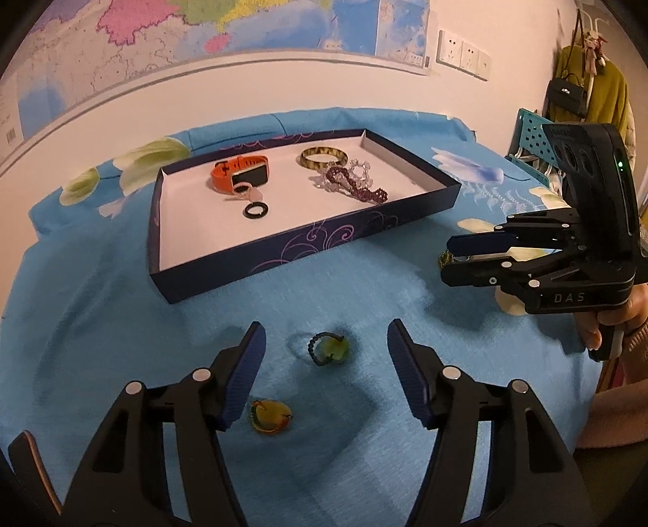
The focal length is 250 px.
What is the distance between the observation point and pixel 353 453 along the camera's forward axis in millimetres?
96

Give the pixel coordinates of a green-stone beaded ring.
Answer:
[329, 350]

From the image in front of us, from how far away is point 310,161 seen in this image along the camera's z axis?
28.4cm

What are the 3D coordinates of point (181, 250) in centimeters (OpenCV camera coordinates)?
(-12.0, -0.9, 18.2)

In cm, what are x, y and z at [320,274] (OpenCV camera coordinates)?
(-0.4, 0.9, 17.7)

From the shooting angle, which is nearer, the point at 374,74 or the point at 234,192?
the point at 234,192

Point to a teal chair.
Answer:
(535, 138)

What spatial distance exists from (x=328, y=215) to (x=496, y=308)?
16.7cm

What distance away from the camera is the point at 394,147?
306 millimetres

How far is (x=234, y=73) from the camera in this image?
27.1 cm

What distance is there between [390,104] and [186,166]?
40.4 centimetres

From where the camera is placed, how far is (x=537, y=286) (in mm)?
99

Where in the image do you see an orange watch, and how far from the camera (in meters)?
[239,174], 0.229 meters

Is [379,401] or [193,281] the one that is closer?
[379,401]

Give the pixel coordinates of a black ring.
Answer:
(256,210)

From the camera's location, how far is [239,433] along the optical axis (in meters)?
0.099

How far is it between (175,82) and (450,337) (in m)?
0.432

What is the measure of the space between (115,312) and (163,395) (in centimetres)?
12.6

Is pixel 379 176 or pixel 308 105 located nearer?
pixel 379 176

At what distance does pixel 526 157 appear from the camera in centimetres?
70.2

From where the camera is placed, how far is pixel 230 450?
0.091m

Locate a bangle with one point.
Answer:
(324, 156)

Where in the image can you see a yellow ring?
(270, 416)
